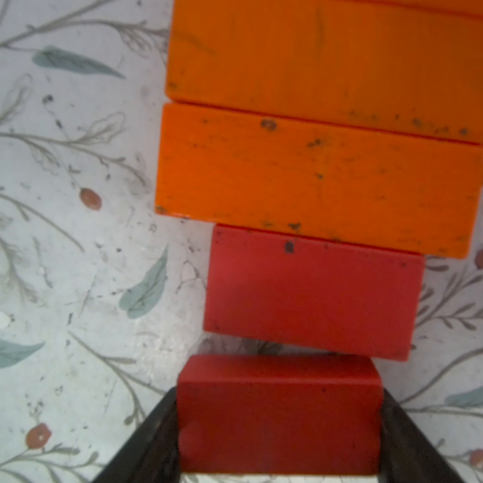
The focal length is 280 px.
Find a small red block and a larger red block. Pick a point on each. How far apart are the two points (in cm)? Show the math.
Small red block: at (278, 416), depth ≈ 8.2 cm
Larger red block: at (311, 295), depth ≈ 8.0 cm
Gap across the image ≈ 3.5 cm
Depth gap = 8.2 - 8.0 = 0.2 cm
Distance = √(gap across the image² + depth gap²) = √(3.5² + 0.2²) = 3.5 cm
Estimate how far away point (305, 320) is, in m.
0.08
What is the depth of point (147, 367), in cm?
10.0
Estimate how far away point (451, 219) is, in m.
0.08
